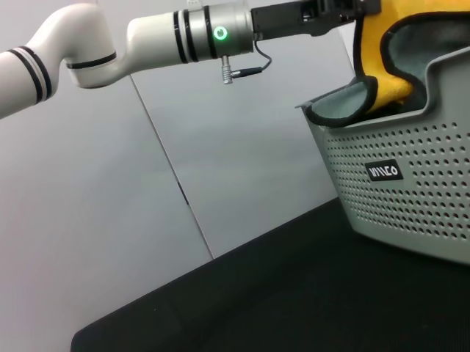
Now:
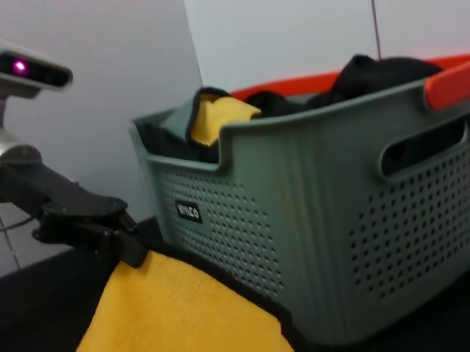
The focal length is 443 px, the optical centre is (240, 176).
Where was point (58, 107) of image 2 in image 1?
[231, 112]
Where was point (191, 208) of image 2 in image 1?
[387, 167]
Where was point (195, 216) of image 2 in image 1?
[393, 174]
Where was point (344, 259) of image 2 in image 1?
out of view
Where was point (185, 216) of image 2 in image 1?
[379, 178]
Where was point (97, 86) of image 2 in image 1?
[260, 87]
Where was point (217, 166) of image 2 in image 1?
[424, 108]
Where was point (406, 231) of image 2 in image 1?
out of view
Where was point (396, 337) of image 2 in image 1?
out of view
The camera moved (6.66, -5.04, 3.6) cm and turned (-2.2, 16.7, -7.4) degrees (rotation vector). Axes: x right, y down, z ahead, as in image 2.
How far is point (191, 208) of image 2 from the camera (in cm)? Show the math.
In image 1: (387, 167)
Lens distortion: small
Without the rotation = (387, 167) rotated by (2.2, -16.7, 7.4) degrees = (254, 161)
Disparity in x = 254 - 191 = 63 px
Pixels from centre = 254 - 240 = 14 px
Depth = (focal length * move right - pixels from centre * move ahead) / disparity = (443 * 6.66 - 14 * 3.6) / 63 = (2950.38 - 50.4) / 63 = 2899.98 / 63 = 46.0 cm
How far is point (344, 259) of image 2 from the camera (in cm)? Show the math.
In image 1: out of view, so can't triangulate
Depth ≈ 34.1 cm
